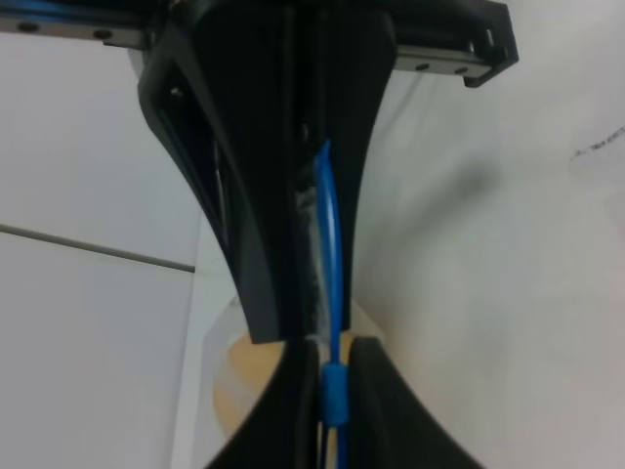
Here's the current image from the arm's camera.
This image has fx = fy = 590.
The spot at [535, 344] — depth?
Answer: ~24.2 centimetres
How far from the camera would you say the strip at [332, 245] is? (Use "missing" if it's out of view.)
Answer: ~13.5 centimetres
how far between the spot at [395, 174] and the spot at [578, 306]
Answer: ~14.5 centimetres
